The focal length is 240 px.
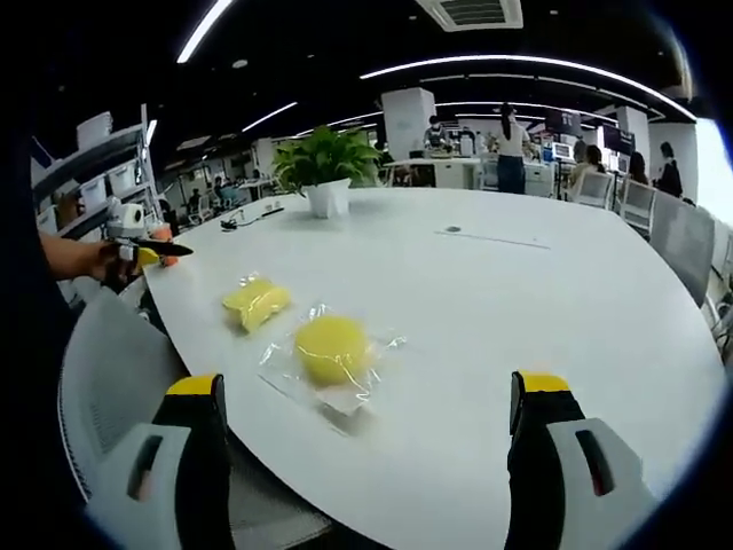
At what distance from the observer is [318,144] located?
69.3cm

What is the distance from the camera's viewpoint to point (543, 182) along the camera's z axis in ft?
7.494

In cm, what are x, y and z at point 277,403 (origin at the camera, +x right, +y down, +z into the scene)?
(-9.6, 14.2, 21.6)

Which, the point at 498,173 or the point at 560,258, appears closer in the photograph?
the point at 560,258

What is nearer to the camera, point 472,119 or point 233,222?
point 233,222

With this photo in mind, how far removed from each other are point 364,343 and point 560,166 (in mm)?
3682

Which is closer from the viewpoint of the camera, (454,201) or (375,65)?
(454,201)

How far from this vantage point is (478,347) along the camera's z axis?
0.250 metres

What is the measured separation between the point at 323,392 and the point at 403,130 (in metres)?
6.083

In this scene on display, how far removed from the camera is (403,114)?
4.905 meters

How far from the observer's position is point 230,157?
5295mm

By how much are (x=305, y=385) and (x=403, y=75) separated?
5689 mm

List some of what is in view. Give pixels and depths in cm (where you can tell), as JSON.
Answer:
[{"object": "grey chair", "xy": [108, 366]}, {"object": "rounder block", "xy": [331, 346], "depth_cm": 24.0}, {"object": "potted plant", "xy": [325, 172], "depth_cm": 74.4}, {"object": "squarish block", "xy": [257, 303], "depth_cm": 33.7}]

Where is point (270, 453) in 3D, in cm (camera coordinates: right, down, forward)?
(-9.0, 16.9, 16.3)

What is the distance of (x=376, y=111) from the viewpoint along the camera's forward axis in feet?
17.333

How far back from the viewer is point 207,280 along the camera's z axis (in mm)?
528

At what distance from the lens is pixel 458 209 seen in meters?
0.749

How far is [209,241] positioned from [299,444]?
39.76 inches
